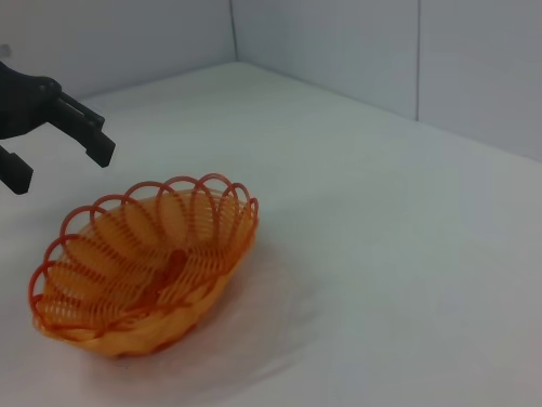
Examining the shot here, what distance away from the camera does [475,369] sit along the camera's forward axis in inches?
14.29

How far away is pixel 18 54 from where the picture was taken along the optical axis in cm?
84.9

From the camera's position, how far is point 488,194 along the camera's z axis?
0.541m

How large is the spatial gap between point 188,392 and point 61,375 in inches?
3.32

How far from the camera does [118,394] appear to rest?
37.4 centimetres

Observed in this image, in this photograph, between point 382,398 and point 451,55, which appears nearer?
point 382,398

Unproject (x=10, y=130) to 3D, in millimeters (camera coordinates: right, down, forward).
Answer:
(-186, -52, 468)

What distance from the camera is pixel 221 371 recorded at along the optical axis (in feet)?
1.255

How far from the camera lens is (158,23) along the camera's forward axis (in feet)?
3.032

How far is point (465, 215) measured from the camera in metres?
0.513

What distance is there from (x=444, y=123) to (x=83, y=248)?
1.267 feet

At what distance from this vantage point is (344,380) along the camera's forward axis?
366 millimetres

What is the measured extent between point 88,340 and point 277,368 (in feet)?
0.355

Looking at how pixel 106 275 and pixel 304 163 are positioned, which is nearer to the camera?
pixel 106 275

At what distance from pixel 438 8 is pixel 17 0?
520mm

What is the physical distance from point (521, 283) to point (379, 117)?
0.332m

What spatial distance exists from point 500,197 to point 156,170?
0.328 metres

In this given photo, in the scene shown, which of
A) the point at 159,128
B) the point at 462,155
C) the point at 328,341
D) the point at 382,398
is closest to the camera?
the point at 382,398

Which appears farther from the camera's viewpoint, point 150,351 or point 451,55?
point 451,55

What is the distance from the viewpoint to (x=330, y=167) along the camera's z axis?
62.1cm

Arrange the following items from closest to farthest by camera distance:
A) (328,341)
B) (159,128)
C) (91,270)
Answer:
(328,341), (91,270), (159,128)

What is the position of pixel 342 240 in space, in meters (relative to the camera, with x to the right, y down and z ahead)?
(0.054, 0.028, 0.499)

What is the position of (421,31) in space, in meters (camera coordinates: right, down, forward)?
(0.146, -0.167, 0.644)
